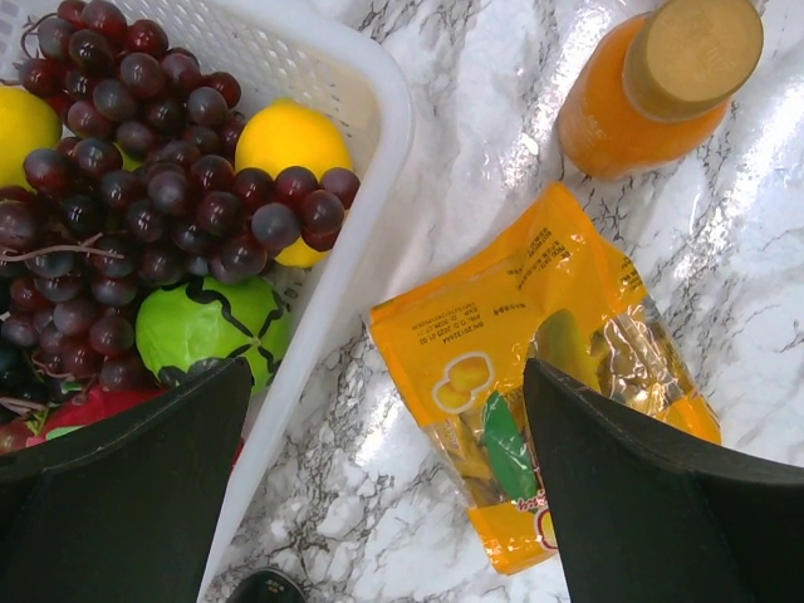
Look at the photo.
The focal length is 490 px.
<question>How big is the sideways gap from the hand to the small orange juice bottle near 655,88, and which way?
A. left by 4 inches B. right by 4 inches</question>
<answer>B</answer>
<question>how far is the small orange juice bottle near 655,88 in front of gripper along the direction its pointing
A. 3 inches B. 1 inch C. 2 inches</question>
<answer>A</answer>
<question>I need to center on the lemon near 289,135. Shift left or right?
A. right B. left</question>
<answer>B</answer>
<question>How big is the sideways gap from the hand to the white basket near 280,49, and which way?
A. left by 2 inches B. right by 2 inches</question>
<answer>A</answer>
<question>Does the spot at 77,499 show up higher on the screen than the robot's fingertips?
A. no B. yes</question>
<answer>A</answer>
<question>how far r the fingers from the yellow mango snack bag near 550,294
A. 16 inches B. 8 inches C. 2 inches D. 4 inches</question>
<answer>D</answer>
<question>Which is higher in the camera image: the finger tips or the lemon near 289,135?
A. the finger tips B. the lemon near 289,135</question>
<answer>B</answer>
